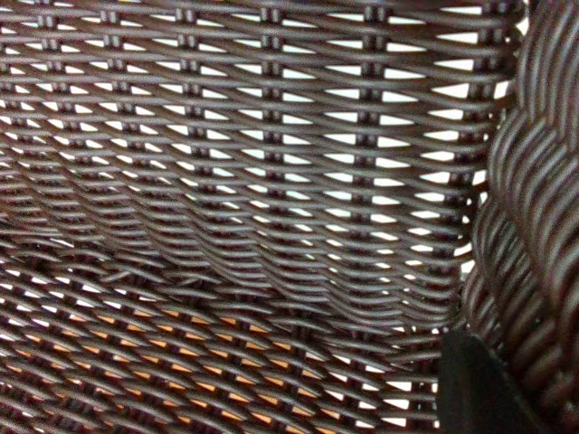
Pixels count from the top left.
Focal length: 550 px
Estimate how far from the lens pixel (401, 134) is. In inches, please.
6.1 inches.
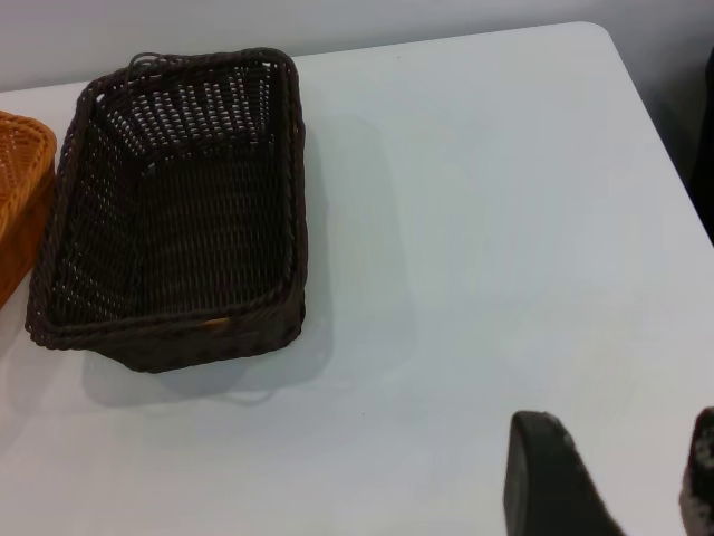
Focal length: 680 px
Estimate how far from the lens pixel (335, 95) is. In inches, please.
27.5 inches.
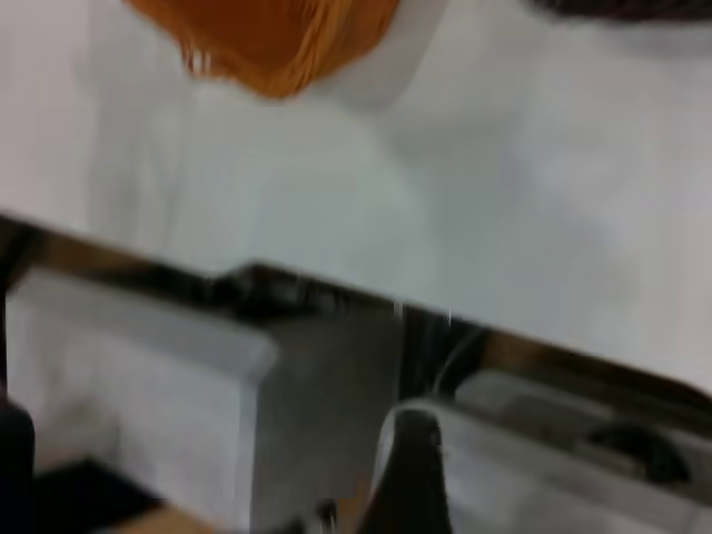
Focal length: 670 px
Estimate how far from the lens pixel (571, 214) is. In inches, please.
15.0 inches.
